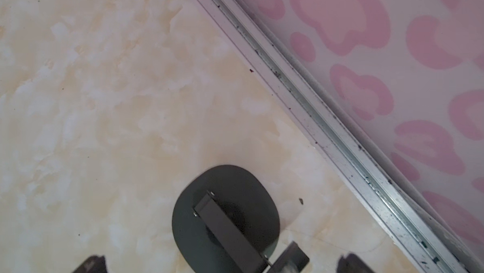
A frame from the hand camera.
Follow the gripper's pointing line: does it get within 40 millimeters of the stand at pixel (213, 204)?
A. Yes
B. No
B
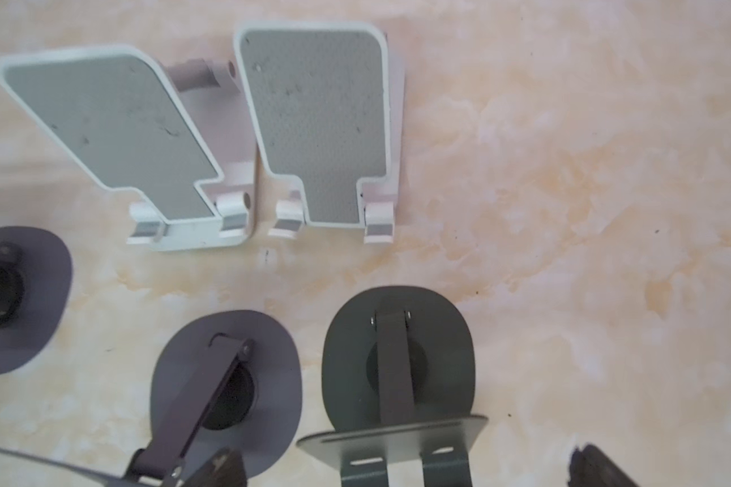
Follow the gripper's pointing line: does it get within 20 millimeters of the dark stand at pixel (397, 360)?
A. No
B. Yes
A
